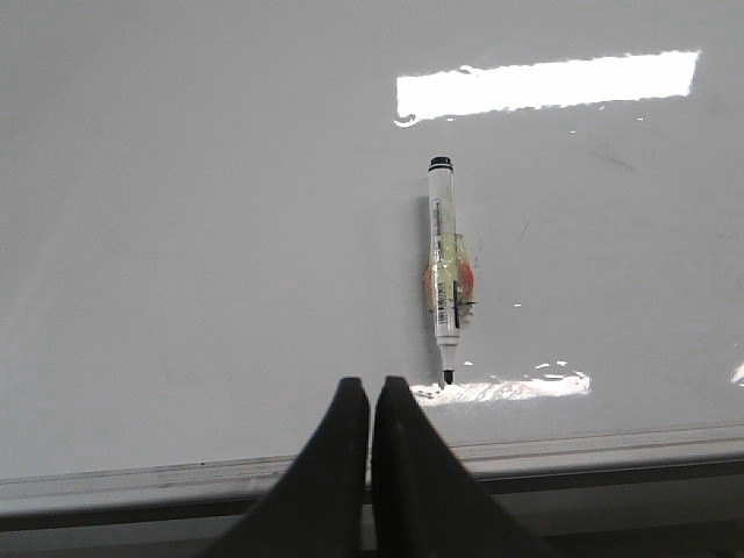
Does the hand's line of travel pass the board at (209, 233) at a distance of 1.8 inches or less?
a: No b: Yes
Answer: a: No
how much further forward from the gripper tips to the board at (209, 233)
a: 9.9 inches b: 21.1 inches
Answer: a: 9.9 inches
